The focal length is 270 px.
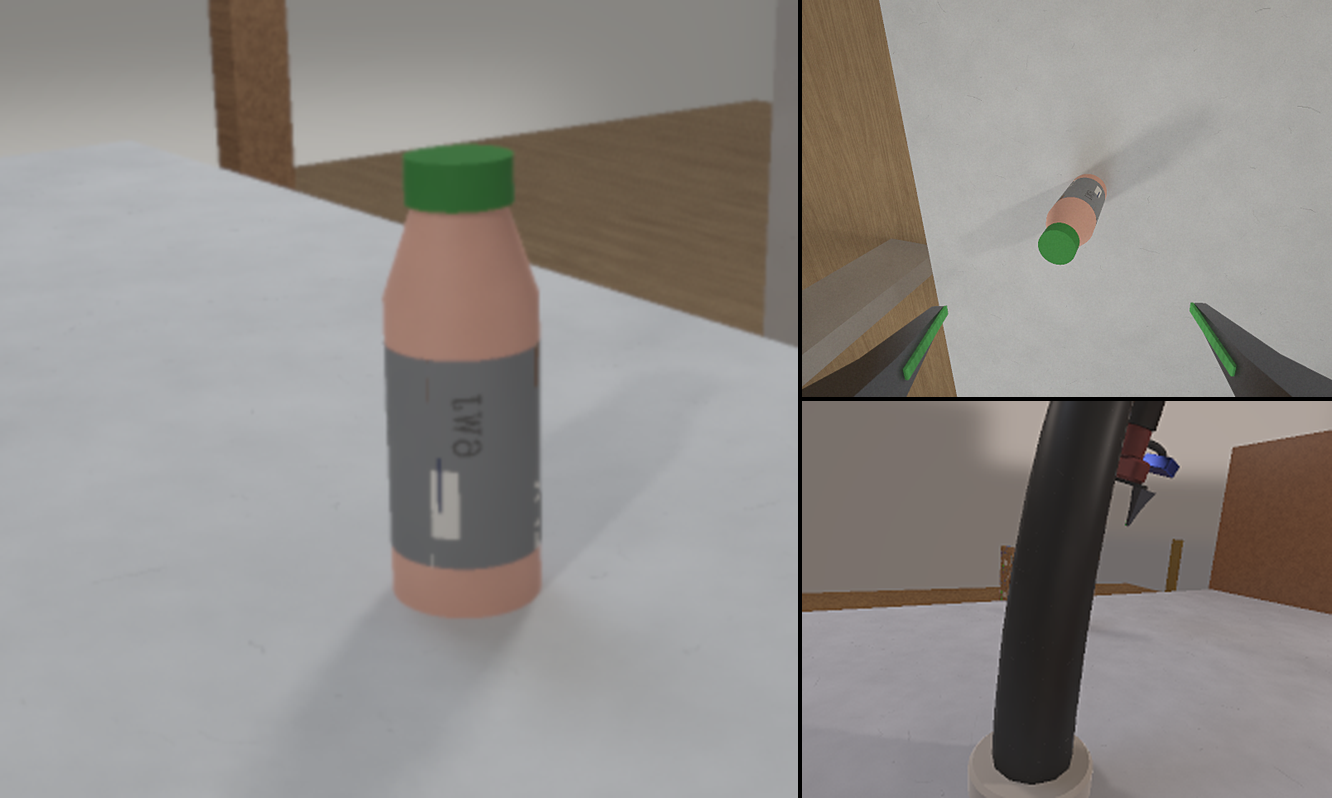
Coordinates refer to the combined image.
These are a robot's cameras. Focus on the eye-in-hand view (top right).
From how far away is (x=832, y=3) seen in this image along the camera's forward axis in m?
1.184

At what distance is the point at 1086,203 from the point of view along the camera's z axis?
0.790 ft

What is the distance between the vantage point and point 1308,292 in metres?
0.296

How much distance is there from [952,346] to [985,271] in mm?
199

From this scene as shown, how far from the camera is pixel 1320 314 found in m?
0.301

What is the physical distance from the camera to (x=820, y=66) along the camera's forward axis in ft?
4.325

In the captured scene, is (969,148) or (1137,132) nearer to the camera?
(1137,132)

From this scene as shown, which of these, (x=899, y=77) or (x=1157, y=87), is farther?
(x=899, y=77)

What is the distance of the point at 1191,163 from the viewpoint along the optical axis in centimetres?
28.0

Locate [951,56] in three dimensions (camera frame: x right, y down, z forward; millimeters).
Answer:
(-130, -159, 305)

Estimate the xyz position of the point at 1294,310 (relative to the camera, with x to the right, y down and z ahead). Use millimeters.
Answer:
(255, 126, 307)

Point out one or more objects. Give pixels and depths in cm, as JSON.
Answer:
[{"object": "bottle", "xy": [1072, 219], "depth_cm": 21.9}]

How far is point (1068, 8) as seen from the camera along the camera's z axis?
0.850 feet

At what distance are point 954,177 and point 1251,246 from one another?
362 millimetres

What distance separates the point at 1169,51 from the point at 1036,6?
0.443ft

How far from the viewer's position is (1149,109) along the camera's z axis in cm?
27.2

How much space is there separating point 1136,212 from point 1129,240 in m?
0.038

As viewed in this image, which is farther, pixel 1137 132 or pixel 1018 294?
pixel 1018 294
